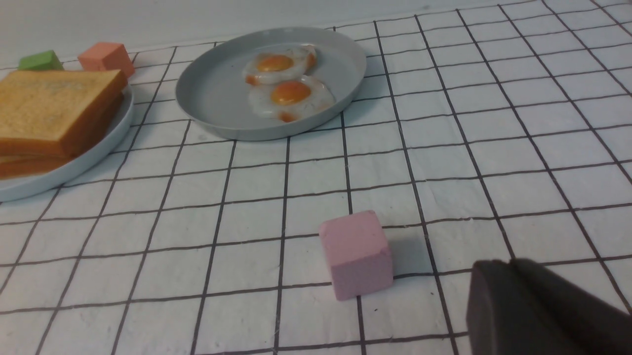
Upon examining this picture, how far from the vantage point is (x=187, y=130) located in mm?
420

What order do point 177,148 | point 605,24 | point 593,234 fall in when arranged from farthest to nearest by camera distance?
point 605,24, point 177,148, point 593,234

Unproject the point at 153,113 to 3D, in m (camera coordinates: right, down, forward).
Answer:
(-0.172, -0.073, 0.450)

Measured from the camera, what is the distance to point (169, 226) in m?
0.331

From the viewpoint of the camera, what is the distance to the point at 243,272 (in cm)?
29.2

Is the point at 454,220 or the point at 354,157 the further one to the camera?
the point at 354,157

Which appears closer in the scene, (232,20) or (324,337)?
(324,337)

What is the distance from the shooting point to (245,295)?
0.280 m

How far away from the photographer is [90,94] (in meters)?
0.404

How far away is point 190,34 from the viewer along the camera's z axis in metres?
0.565

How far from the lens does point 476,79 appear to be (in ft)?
1.386

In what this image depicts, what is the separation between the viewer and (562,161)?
0.330 m

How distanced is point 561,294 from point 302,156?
30.0cm

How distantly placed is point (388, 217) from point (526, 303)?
229mm

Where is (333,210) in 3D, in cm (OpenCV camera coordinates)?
(0.5, 1.8, 32.3)

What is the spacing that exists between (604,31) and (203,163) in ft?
1.369

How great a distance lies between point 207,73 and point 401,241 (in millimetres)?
302

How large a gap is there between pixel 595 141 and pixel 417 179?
0.458ft

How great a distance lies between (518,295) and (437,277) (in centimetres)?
19.3

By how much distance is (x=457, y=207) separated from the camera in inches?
12.19

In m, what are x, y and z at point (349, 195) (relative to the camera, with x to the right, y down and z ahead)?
(0.018, 0.007, 0.332)

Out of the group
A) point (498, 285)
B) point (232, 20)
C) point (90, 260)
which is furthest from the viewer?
point (232, 20)

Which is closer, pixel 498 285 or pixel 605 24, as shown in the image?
pixel 498 285
